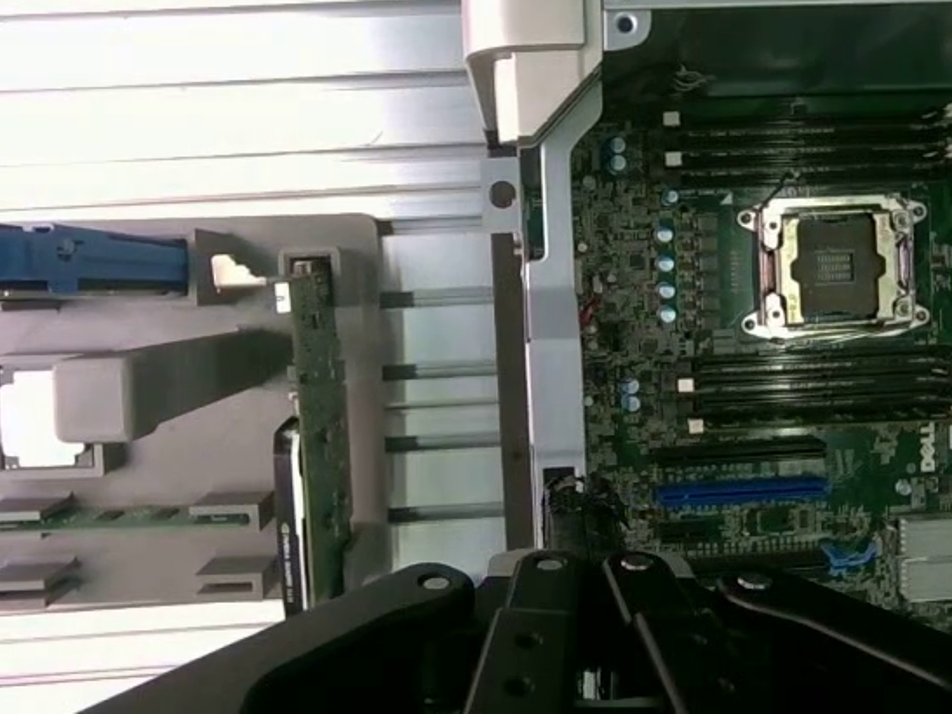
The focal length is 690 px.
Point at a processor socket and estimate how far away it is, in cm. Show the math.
Pixel: (834, 253)
Edges: (759, 269), (912, 264)
Size in pixels = √((912 − 759)² + (269 − 264)²) = 153 px
Actual size ≈ 8.2 cm
Depth = focal length × actual size ÷ size in pixels = 690 × 8.2 ÷ 153 = 37.0 cm
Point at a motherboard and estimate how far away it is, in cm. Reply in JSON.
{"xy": [834, 314], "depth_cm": 36.1}
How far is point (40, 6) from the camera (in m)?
0.366
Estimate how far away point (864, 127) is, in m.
0.358
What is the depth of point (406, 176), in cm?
37.4
